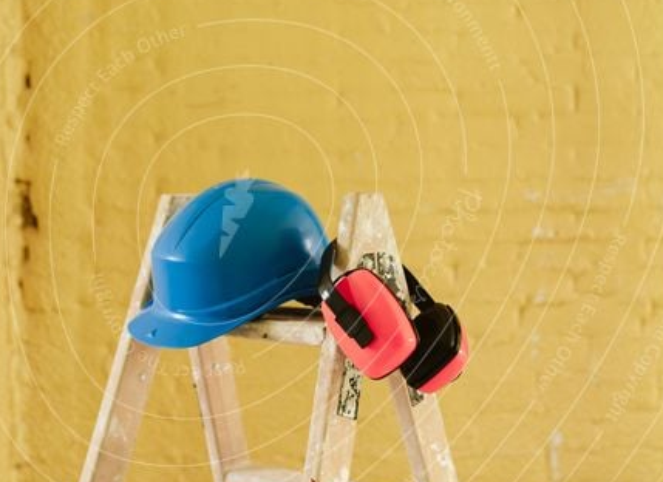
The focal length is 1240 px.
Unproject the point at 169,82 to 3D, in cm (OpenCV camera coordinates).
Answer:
(-33, -33, 255)

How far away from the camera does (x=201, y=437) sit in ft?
8.42

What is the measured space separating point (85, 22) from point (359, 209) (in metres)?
1.10

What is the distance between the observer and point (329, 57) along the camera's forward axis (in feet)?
8.49

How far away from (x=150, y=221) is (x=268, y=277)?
849 mm

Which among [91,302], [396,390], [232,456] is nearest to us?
[396,390]

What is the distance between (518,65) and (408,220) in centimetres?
41

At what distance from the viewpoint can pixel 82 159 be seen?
253cm

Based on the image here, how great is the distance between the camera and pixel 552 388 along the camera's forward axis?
2.70m

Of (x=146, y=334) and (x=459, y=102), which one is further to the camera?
(x=459, y=102)

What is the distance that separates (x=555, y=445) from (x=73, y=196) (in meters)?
1.15

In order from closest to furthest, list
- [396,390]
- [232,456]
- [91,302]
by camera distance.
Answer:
[396,390] → [232,456] → [91,302]

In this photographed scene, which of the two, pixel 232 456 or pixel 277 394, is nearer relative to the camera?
pixel 232 456

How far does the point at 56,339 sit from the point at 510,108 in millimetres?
1071

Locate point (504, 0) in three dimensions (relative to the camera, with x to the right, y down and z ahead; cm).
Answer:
(36, -51, 267)

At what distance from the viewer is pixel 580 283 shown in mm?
2711

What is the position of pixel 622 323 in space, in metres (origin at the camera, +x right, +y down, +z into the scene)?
(0.62, 0.18, 2.73)

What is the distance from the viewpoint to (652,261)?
9.07 feet

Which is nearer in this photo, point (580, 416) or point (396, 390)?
point (396, 390)

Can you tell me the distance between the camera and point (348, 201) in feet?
5.49

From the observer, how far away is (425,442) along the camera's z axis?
1704mm

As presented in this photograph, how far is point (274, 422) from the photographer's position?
257 cm

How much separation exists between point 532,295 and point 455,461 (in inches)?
15.3
